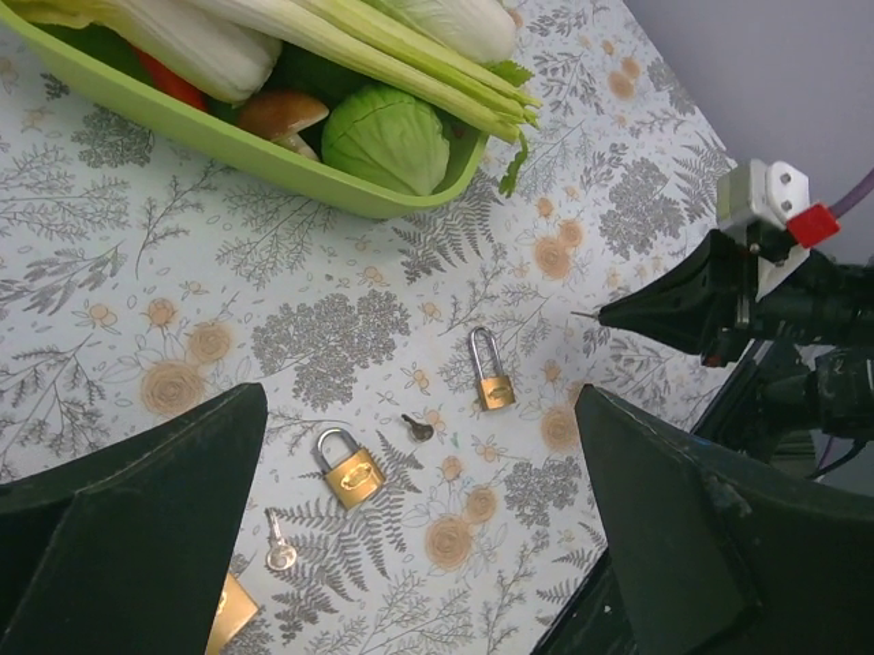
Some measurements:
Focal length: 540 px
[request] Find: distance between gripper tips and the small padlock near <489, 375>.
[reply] approx. 33.2cm
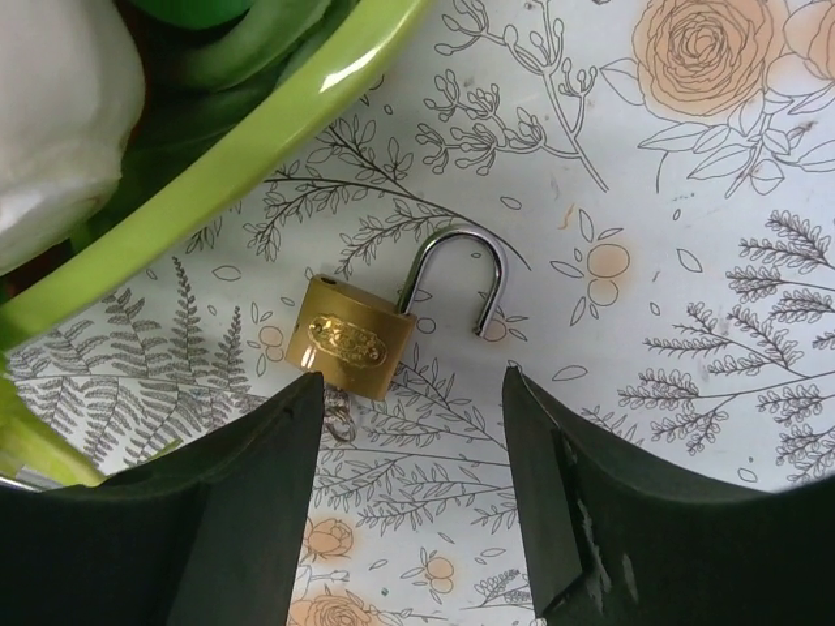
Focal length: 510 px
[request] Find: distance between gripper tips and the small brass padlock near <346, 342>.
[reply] approx. 3.0cm
